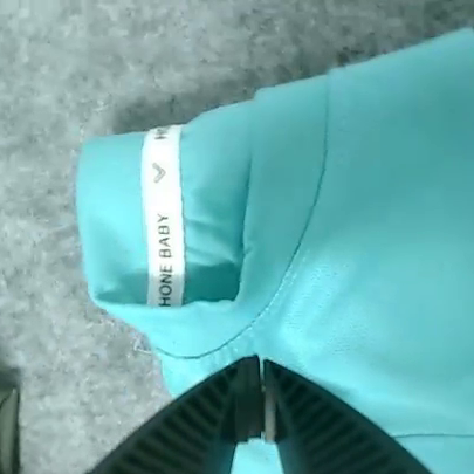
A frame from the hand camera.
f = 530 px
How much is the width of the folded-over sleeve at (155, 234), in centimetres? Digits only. 6.6
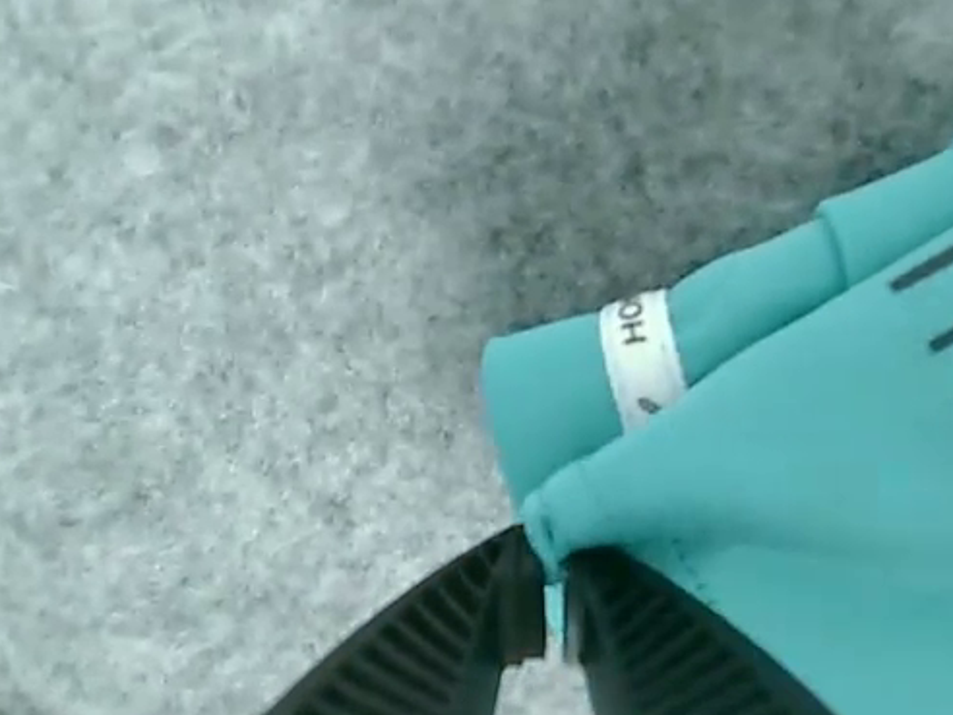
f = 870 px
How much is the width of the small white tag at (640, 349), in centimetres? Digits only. 1.0
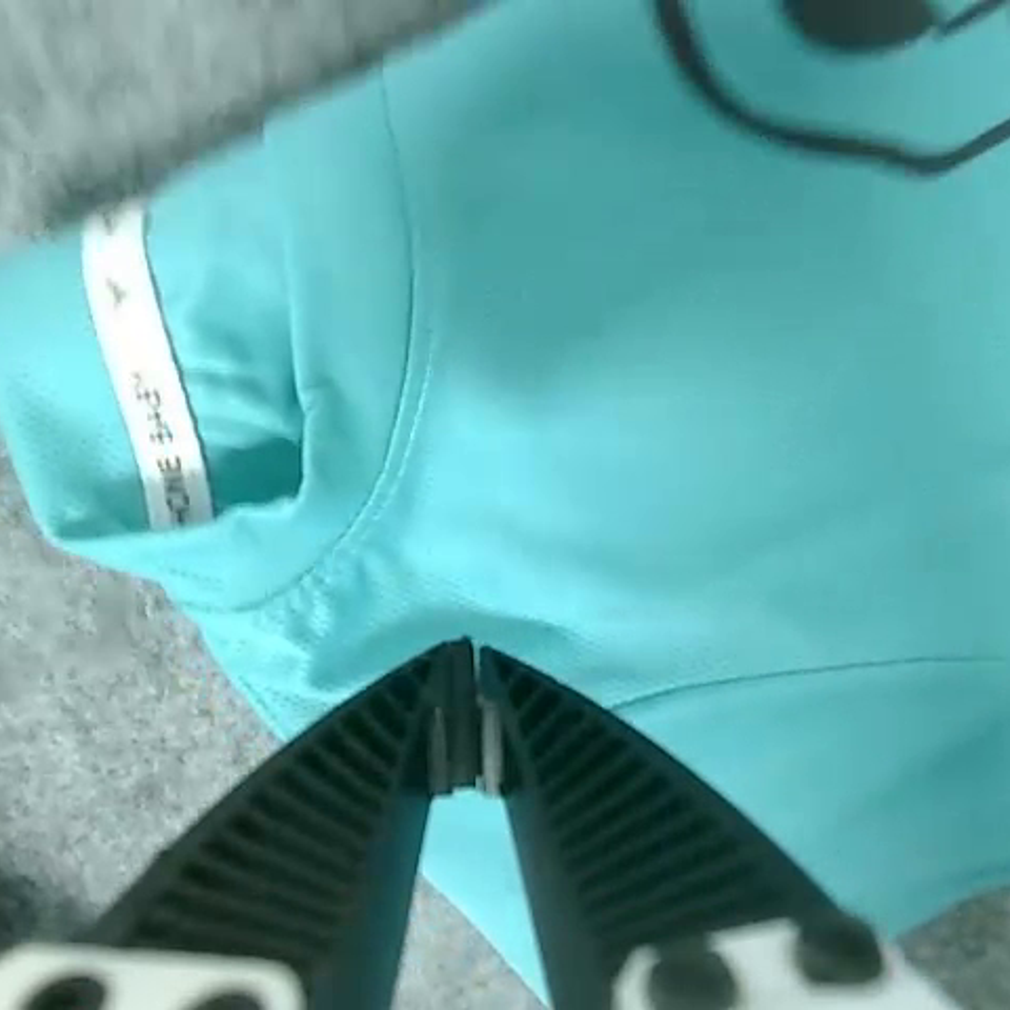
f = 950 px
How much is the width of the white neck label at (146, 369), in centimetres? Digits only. 1.1
